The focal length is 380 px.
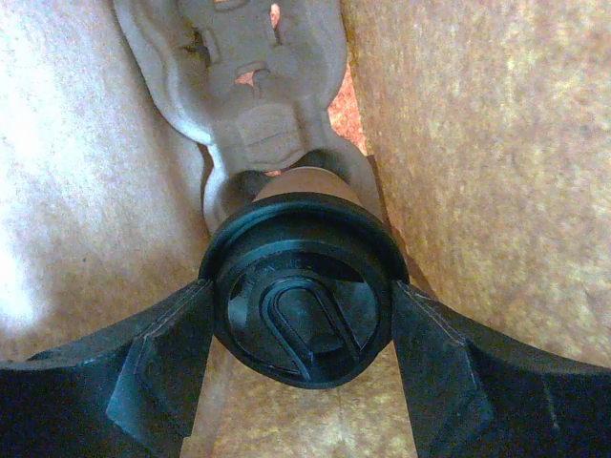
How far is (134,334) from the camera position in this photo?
0.088 m

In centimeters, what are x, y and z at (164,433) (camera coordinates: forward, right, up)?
(9.0, -3.4, -5.0)

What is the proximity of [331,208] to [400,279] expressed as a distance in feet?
0.122

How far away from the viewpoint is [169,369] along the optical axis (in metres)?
0.093

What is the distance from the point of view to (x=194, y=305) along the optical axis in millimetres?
115

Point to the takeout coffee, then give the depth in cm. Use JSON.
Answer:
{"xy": [304, 277], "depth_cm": 13.2}

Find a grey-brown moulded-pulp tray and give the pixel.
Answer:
(259, 114)

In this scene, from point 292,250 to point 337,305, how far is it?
26mm

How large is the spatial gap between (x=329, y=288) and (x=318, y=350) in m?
0.029

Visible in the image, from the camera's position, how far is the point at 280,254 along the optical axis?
133mm

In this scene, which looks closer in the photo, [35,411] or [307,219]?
[35,411]

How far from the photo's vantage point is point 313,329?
0.143 metres

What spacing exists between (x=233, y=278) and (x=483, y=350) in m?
0.085

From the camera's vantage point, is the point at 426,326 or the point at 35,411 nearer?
the point at 35,411

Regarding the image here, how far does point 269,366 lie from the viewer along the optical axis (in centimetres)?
15.2

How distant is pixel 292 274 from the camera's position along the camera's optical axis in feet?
0.432

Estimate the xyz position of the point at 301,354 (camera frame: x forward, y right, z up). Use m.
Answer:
(0.145, -0.001, -0.049)

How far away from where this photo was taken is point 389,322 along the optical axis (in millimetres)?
136

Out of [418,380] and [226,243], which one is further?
[226,243]
